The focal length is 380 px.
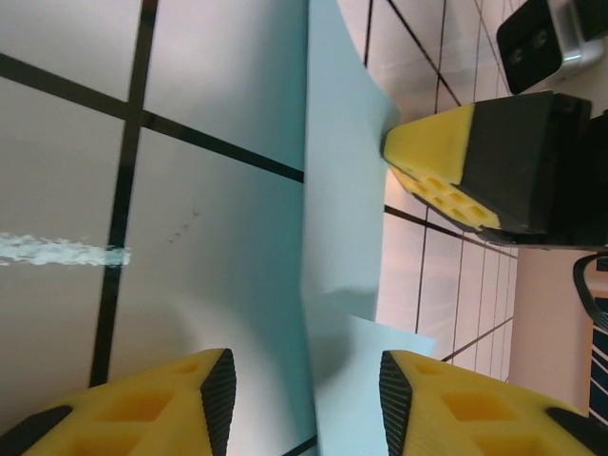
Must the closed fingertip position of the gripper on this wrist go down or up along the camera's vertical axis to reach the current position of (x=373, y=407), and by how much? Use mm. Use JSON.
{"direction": "down", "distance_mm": 57}

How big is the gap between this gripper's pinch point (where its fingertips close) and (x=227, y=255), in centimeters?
3.8

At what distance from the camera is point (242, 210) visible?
111mm

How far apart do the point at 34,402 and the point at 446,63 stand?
28.4 cm

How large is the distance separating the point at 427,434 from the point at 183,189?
74mm

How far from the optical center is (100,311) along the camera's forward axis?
0.258 feet

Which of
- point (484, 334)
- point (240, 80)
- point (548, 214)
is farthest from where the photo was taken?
point (484, 334)

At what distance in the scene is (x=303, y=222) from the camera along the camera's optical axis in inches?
5.32

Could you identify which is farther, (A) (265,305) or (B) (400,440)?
(A) (265,305)

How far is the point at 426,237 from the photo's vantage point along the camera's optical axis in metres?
0.24

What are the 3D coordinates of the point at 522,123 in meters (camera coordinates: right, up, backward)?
(0.091, 0.044, -0.153)

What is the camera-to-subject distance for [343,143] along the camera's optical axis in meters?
0.15

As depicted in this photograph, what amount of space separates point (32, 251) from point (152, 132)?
35 mm

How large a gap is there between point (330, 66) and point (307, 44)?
0.050 ft

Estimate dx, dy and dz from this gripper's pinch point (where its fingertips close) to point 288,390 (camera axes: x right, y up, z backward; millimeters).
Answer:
(-6, -23, -39)

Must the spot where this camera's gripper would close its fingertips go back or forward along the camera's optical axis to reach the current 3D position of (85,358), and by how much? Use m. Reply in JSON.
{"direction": "back", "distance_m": 0.017}

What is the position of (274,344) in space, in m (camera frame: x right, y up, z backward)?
(-0.009, -0.038, -0.125)

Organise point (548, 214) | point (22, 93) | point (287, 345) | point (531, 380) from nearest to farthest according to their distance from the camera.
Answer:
point (22, 93), point (287, 345), point (548, 214), point (531, 380)

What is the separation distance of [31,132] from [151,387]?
2.04 inches

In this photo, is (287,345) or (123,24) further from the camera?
(287,345)

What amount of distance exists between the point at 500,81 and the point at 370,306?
0.37m

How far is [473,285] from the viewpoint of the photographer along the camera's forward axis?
36.8 centimetres

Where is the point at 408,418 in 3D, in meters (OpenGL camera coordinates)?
(0.020, -0.036, -0.071)

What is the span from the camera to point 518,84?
0.21m

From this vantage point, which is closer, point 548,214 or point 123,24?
point 123,24

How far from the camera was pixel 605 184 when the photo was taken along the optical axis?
0.15 metres

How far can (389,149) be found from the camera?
0.18m
